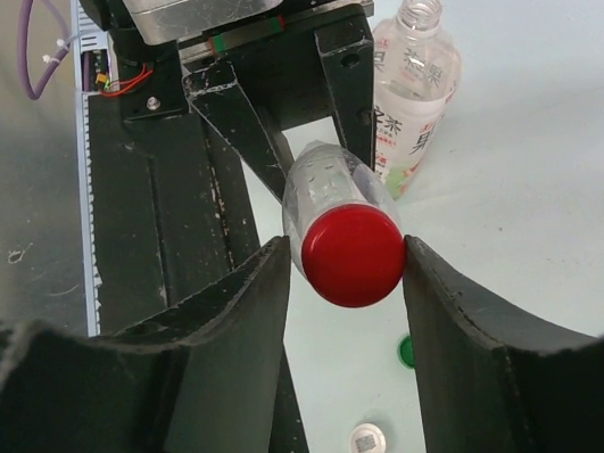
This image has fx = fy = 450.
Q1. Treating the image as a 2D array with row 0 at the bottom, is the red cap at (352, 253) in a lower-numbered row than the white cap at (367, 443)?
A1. no

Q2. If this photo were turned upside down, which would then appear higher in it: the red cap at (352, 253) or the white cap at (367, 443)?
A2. the white cap

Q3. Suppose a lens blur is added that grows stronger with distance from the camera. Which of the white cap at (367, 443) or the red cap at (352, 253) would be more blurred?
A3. the white cap

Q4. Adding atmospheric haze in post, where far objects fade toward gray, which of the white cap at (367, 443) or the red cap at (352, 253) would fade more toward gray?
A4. the white cap

